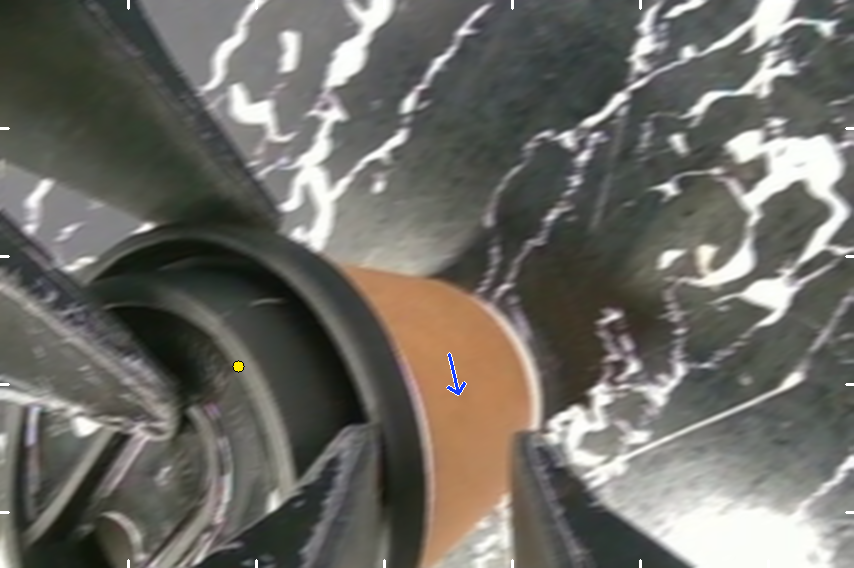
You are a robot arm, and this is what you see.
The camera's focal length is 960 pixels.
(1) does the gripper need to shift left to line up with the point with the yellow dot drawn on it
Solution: Yes
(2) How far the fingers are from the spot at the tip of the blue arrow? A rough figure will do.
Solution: 4 cm
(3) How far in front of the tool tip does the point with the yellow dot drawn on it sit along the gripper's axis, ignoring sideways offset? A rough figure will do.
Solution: 1 cm
